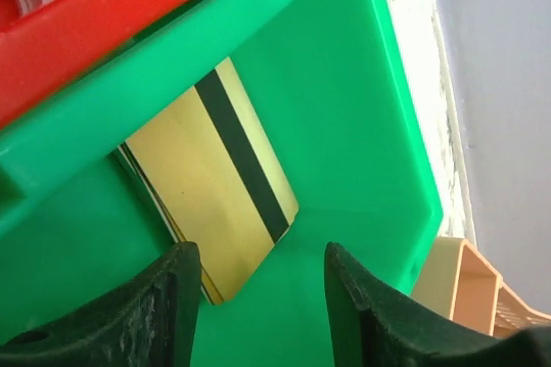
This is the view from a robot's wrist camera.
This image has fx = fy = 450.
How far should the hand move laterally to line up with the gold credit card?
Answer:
Left 2.3 cm.
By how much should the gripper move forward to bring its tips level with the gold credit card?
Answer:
About 3.5 cm.
